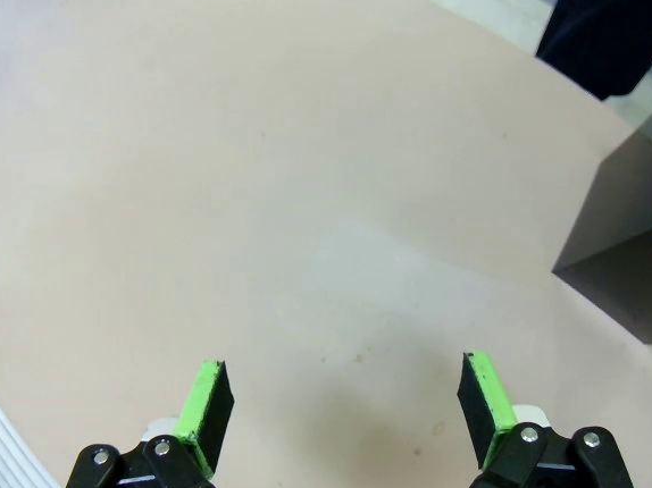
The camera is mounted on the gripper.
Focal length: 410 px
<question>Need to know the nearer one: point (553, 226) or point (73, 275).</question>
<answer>Point (553, 226)</answer>
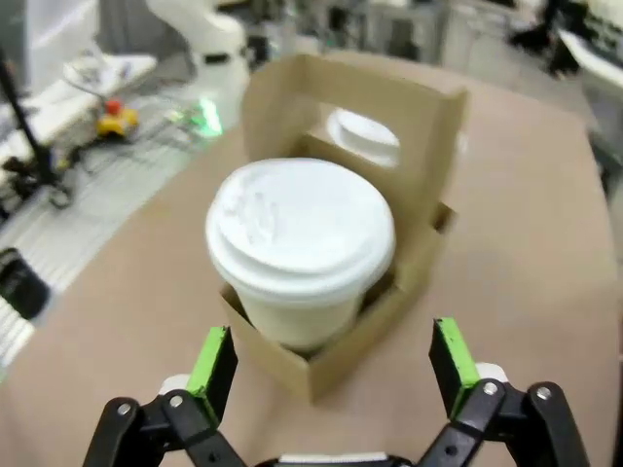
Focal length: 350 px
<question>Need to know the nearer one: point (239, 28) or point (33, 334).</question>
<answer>Point (33, 334)</answer>
